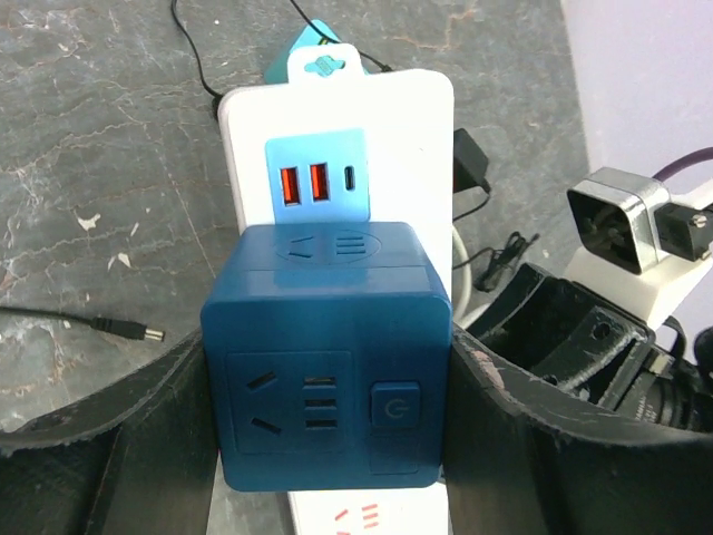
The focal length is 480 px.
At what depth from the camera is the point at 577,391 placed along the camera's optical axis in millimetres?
216

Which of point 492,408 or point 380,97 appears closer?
point 492,408

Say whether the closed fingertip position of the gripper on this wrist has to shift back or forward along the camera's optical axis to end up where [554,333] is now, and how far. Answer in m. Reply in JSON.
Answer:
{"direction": "forward", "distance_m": 0.100}

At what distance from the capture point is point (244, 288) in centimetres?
11.4

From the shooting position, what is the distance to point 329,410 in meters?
0.118

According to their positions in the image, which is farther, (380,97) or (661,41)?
(661,41)

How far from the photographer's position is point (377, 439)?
121 mm

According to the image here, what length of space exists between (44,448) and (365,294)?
0.070 metres

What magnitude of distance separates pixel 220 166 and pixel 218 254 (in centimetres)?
5.4

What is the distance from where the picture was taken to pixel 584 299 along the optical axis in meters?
0.242

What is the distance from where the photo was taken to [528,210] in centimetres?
52.1

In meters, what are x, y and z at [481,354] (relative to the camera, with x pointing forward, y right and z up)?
(0.113, 0.029, -0.020)

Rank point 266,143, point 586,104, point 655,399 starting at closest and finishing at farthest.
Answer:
point 266,143 → point 655,399 → point 586,104

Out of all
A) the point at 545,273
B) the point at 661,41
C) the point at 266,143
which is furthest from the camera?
the point at 661,41

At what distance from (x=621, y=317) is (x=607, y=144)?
52.4cm

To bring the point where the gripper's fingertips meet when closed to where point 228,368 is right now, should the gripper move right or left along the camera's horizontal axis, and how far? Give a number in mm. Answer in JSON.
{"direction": "left", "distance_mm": 23}

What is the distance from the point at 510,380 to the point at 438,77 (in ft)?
0.319

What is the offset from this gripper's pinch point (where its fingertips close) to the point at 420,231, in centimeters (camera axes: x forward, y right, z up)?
(2.2, 3.1, 3.2)

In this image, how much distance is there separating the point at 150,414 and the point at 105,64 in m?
0.240

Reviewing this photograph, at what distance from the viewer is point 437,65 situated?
0.449 meters

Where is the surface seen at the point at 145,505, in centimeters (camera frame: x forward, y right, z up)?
(7.9, -3.6, -4.0)

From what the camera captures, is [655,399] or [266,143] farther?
[655,399]

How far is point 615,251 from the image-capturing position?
0.242 m

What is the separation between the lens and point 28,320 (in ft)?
0.705

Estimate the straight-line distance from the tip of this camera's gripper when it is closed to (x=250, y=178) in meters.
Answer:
0.054

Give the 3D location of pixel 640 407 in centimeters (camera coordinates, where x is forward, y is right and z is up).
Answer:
(22.5, 13.0, -6.4)

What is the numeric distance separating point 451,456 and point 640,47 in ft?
2.265
